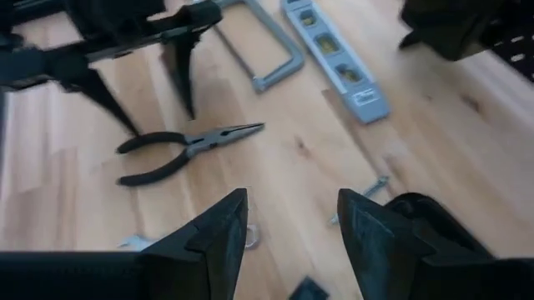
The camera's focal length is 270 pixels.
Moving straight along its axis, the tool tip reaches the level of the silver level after 219 mm.
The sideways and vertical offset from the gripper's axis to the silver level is 80 mm to the right and 29 mm up.
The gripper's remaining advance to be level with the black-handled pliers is 174 mm.
